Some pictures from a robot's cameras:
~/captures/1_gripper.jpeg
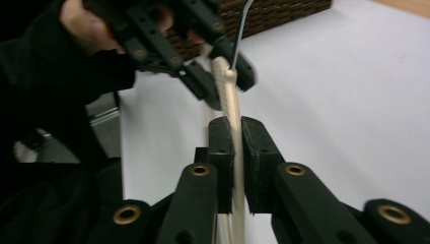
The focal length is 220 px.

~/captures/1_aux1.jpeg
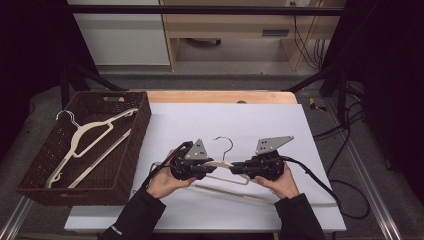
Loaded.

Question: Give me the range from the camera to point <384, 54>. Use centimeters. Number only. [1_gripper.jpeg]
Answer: 30.8

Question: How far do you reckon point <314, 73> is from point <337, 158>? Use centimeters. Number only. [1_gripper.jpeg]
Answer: 14.1

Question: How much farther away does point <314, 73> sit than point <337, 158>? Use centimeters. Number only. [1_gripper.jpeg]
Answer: 9.1

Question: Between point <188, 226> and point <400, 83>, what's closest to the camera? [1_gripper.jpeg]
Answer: point <188, 226>

